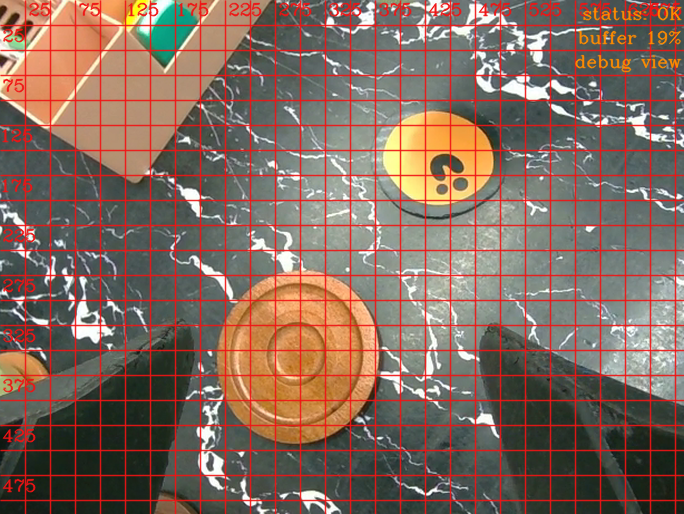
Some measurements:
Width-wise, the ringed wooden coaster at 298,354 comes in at four inches.
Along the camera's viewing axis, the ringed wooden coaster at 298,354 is twelve inches out.
